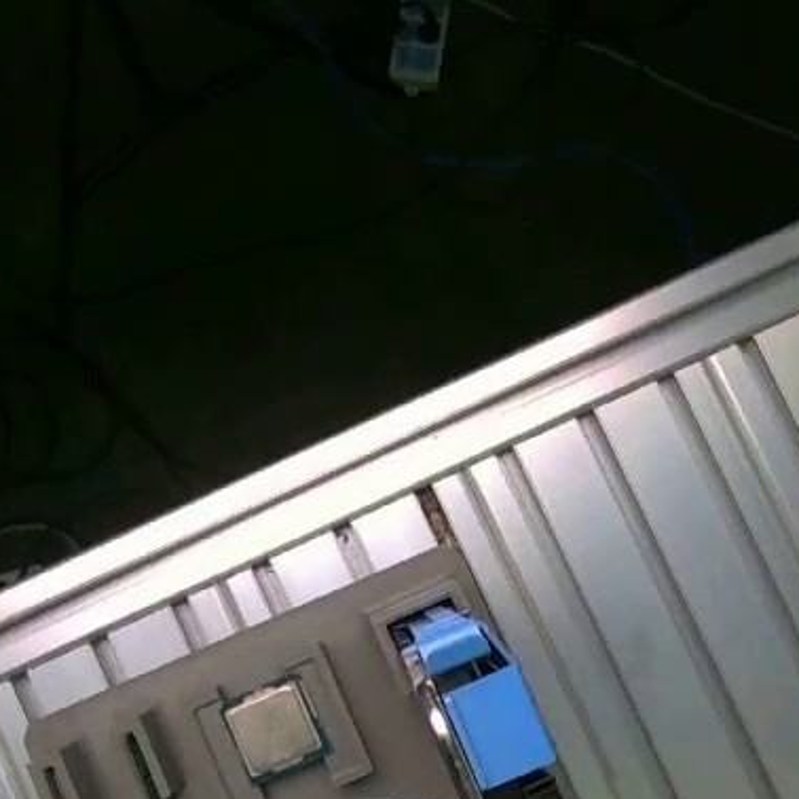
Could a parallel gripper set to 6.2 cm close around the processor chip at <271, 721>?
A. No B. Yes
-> B
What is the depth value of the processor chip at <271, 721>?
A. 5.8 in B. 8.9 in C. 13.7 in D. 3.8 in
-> C
